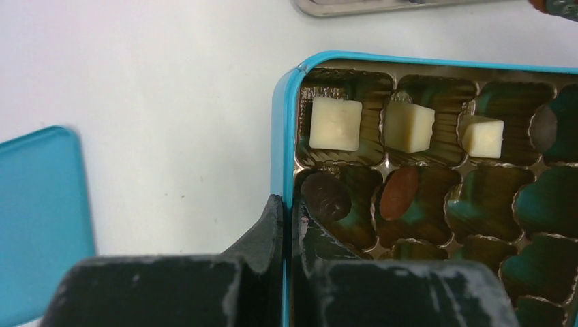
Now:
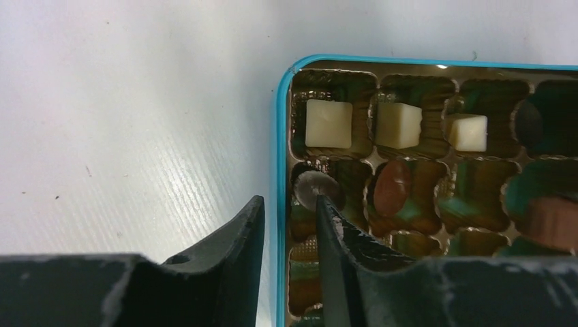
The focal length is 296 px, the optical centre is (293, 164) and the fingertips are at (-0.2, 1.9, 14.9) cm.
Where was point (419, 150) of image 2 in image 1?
[430, 155]
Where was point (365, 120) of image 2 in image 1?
[377, 123]
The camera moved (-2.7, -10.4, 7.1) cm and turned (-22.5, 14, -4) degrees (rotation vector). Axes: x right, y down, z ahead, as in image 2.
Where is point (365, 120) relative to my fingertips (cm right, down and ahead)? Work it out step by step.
In image 1: (377, 123)
Lens distortion: small
With the camera's turn undone = (377, 123) rotated by (22.5, -14, 4) degrees = (315, -1)
Parallax in y = -1 − 120 = -121 px
Pixels from centre = -1 − 164 = -165 px
Depth = (focal length × move down − pixels from centre × move ahead) / parallax = (296 × (-10.4) − (-165) × 7.1) / (-121) = (-3078.4 − (-1171.5)) / (-121) = -1906.9 / (-121) = 15.8 cm
Right of the camera = (x − centre x) × depth / focal length = (365 − 293) × 15.8 / 296 = 3.8 cm
Down from the camera = (y − centre y) × depth / focal length = (120 − 164) × 15.8 / 296 = -2.3 cm
From the fingertips = (right, down, depth) − fingertips = (3.8, -2.3, 15.8) − (-0.2, 1.9, 14.9) = (4.0, -4.2, 0.9) cm
Would closing now pinch that exact spot? no
